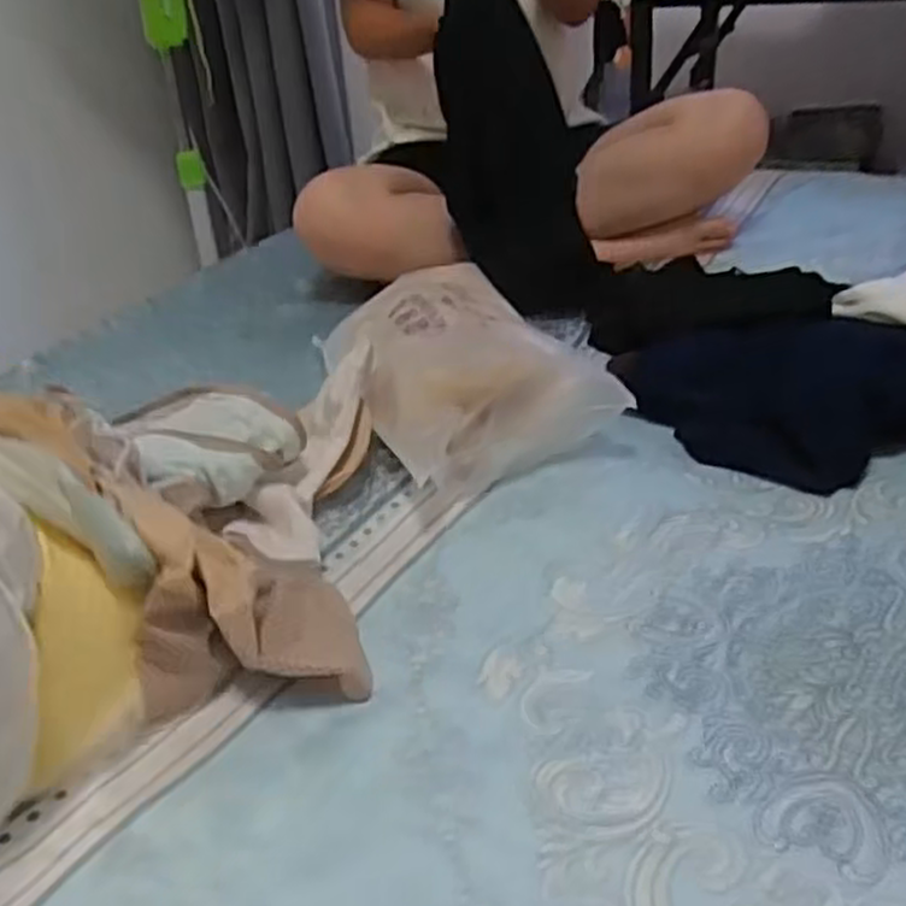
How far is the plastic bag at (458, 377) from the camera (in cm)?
82.6
